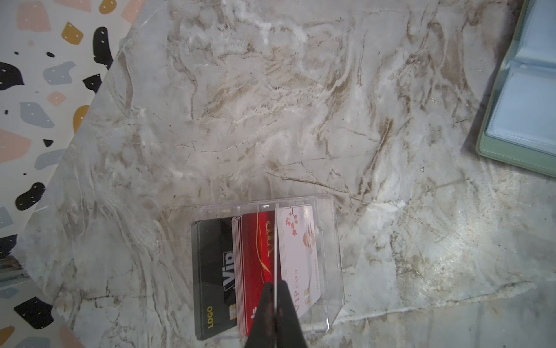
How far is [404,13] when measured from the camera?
0.663 feet

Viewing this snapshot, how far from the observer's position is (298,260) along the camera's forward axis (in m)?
0.171

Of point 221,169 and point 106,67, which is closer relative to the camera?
point 221,169

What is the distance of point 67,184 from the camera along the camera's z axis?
0.962ft

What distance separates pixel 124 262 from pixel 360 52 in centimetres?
37.4

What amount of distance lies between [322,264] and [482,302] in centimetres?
13.9

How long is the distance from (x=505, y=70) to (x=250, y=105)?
9.57 inches

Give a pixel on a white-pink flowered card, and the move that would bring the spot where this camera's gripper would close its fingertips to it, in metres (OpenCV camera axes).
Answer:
(297, 256), offset (0.022, 0.009, 0.077)

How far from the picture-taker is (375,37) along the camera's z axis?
0.207 m

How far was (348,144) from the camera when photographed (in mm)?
206

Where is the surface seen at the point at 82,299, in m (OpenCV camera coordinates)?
(-0.267, 0.151, 0.272)

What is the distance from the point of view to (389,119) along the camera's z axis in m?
0.199

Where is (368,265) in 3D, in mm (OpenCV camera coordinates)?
(94, 76, 194)

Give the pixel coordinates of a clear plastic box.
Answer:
(329, 229)

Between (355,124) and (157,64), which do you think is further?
(157,64)

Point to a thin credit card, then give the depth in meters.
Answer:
[275,247], 0.161 meters

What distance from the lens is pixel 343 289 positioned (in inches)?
7.80

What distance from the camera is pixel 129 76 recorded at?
28.0 cm

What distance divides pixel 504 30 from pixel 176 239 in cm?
39.4

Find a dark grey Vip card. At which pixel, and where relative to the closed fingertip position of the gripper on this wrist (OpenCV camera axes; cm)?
(213, 271), offset (-4.9, 1.7, 6.9)
